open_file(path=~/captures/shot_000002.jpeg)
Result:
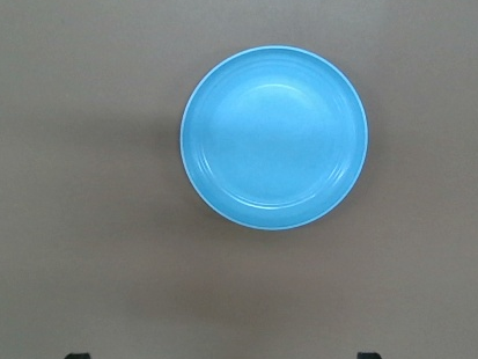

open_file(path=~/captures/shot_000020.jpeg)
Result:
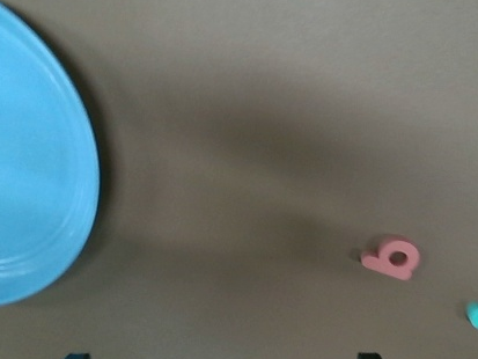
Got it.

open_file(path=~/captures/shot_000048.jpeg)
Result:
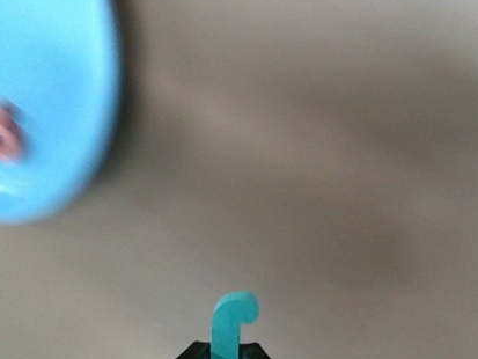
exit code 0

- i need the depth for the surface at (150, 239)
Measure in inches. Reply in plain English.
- The distance between the lens and the surface at (150, 239) is 9.8 inches.
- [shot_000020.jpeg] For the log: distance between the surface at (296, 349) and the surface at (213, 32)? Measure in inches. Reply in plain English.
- From the surface at (296, 349) to the surface at (213, 32) it is 8.4 inches.
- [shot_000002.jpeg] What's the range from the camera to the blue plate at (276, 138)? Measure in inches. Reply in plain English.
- From the lens, the blue plate at (276, 138) is about 19.4 inches away.
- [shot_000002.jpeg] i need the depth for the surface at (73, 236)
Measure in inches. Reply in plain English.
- The scene depth at the surface at (73, 236) is 20.9 inches.
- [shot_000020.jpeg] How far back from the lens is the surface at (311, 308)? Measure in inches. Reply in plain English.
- The distance from the camera to the surface at (311, 308) comes out to 11.7 inches.
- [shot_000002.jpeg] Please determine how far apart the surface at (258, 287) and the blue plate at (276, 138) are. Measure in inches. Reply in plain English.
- The real-world distance between the surface at (258, 287) and the blue plate at (276, 138) is approximately 7.4 inches.
